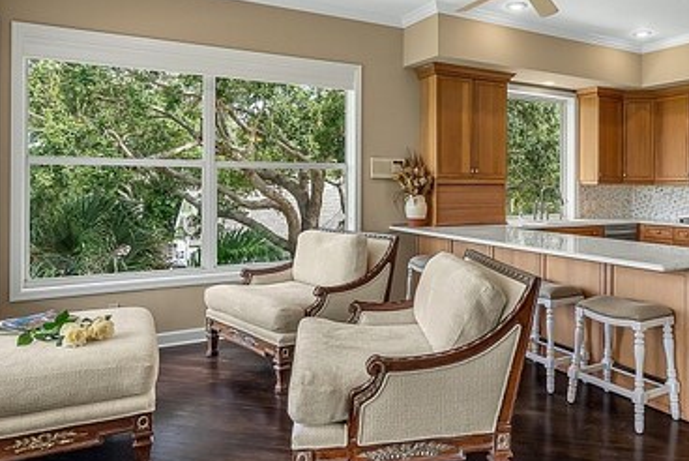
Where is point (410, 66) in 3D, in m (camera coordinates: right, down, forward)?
(0.63, -1.55, 5.32)

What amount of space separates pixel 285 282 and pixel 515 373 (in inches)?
95.5

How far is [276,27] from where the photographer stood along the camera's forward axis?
4862 mm

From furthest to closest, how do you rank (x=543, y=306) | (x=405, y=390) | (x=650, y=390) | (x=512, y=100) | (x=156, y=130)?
1. (x=512, y=100)
2. (x=156, y=130)
3. (x=543, y=306)
4. (x=650, y=390)
5. (x=405, y=390)

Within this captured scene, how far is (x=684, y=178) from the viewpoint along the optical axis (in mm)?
5929

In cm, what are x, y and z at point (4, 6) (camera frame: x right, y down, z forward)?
(-222, -150, 413)

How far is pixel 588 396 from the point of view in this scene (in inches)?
132

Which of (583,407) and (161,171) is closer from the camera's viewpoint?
(583,407)

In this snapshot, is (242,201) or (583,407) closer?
(583,407)

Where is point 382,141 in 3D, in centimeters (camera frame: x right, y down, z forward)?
(37, -83, 532)

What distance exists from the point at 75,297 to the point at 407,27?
3.49 metres

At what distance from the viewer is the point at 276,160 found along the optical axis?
16.9 ft

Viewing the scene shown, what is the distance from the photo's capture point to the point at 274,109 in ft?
16.7

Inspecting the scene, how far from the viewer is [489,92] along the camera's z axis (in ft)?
17.8

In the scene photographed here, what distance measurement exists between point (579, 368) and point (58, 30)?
13.4 feet

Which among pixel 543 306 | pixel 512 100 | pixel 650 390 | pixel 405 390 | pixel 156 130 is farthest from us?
pixel 512 100

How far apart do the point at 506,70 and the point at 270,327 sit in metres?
3.31

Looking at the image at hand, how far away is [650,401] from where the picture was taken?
10.2 ft

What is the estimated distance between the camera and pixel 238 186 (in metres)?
5.02

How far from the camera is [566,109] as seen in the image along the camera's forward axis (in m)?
6.55

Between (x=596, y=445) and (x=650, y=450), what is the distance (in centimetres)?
25

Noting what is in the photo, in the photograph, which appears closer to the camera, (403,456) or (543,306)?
(403,456)

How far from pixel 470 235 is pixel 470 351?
2156mm
